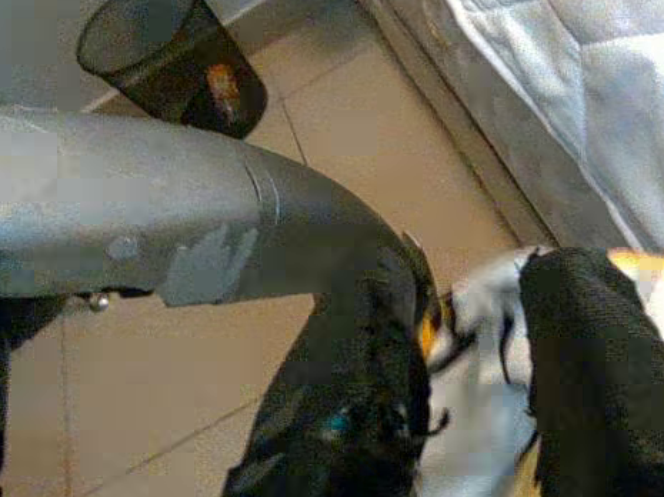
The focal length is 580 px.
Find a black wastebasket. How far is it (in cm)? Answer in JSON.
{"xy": [173, 47], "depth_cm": 94.9}
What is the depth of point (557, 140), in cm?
31.2
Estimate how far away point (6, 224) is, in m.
0.24
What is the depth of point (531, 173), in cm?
44.8
